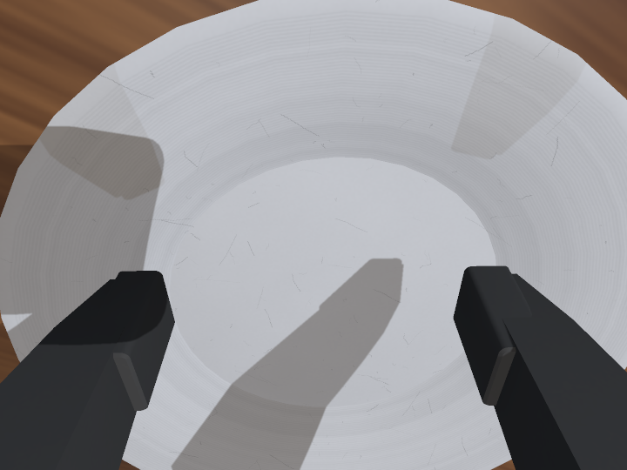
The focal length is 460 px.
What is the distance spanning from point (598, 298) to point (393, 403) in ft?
0.239

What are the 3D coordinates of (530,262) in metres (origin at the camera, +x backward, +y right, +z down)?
(-0.122, 0.058, 0.007)

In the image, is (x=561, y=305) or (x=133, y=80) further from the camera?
(x=561, y=305)

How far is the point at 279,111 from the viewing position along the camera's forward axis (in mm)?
93

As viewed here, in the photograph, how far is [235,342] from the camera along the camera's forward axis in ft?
0.457

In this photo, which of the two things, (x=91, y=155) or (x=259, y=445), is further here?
(x=259, y=445)

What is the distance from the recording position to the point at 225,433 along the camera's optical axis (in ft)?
0.502

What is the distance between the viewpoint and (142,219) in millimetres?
108

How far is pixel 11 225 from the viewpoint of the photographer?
0.096m

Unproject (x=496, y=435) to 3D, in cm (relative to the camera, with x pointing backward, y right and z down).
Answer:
(-15.1, 6.1, 6.6)

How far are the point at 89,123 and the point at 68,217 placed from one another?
0.025 metres

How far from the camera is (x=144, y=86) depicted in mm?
83

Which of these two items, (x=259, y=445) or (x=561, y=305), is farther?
(x=259, y=445)

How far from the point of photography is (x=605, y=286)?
118mm

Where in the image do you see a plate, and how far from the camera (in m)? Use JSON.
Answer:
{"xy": [325, 224], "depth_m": 0.117}

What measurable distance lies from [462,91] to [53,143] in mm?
79

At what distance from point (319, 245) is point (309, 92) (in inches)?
1.72

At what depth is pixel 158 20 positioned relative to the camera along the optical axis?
0.093m
